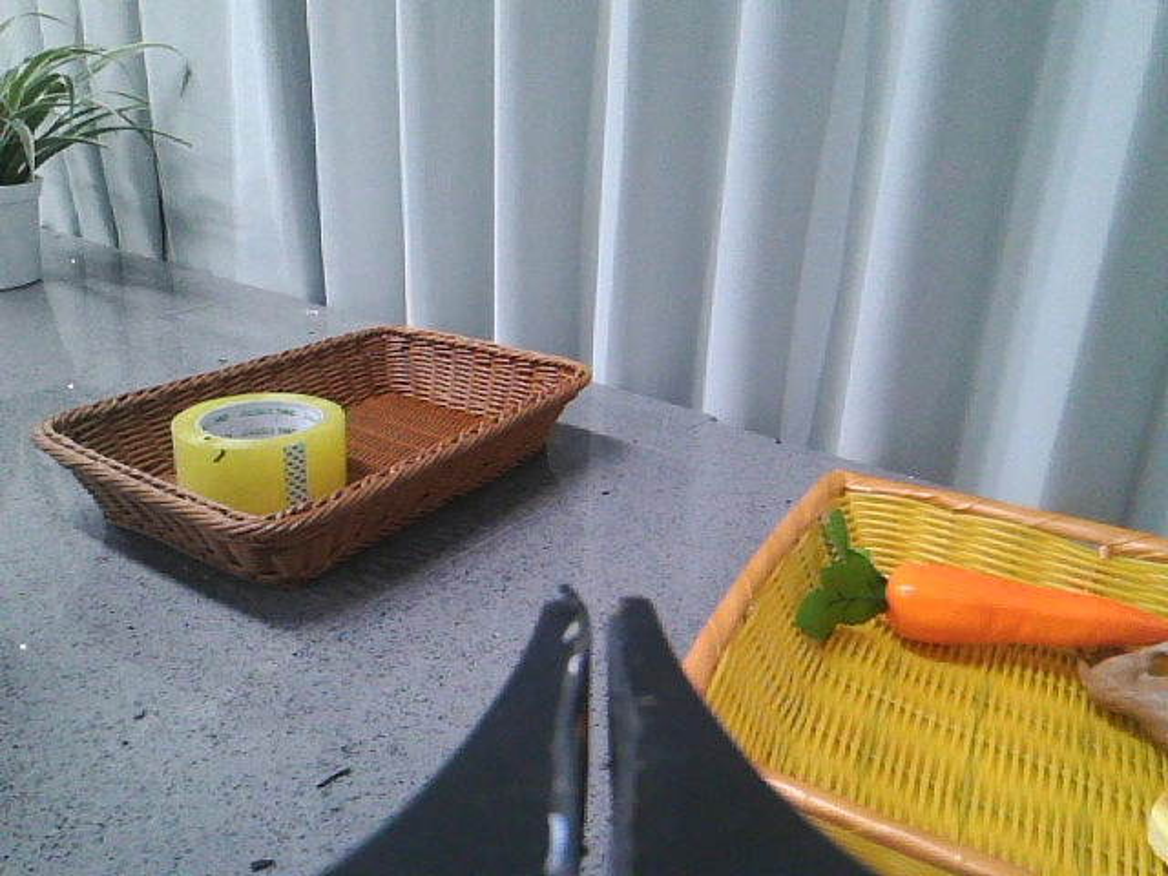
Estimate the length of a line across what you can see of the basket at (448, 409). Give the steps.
Physical size ≈ 33.7 cm
Edges: (107, 517), (582, 387)
Apparent size = √((582 − 107)² + (517 − 387)²) = 492 px
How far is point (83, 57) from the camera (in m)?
1.14
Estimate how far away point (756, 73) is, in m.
0.73
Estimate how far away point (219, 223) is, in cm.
122.9
